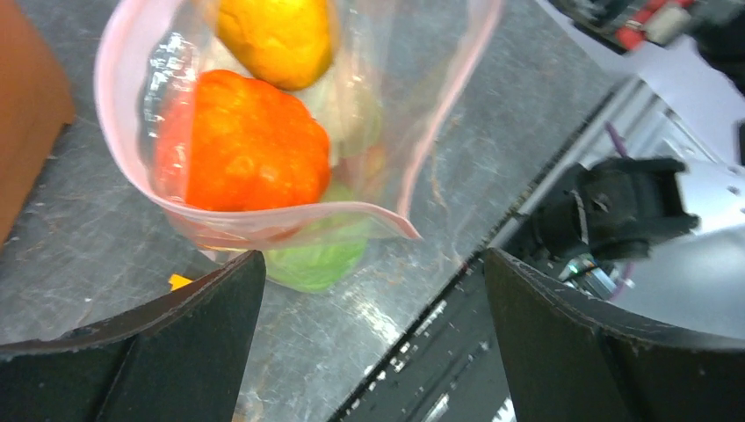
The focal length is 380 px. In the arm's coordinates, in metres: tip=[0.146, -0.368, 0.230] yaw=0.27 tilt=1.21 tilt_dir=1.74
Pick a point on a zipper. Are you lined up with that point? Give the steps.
Zipper: pixel (291, 215)
Spot straight below the gripper: (313, 303)
Error right in the image ~ -0.033 m
Error up in the image ~ 0.013 m
Image right, in the arm's axes = (cos(yaw), sin(yaw)) = (cos(0.27), sin(0.27)) = (0.964, 0.267)
Image up, in the arm's axes = (-sin(yaw), cos(yaw)) = (-0.267, 0.964)
Move = error right * image right + error up * image up = -0.033 * (0.964, 0.267) + 0.013 * (-0.267, 0.964) = (-0.035, 0.004) m
New position = tip + move = (0.146, -0.368) + (-0.035, 0.004) = (0.111, -0.364) m
Distance to move = sqrt((-0.035)**2 + 0.004**2) = 0.035 m
Lined up (within 0.02 m)? 0.035 >= 0.02, so no
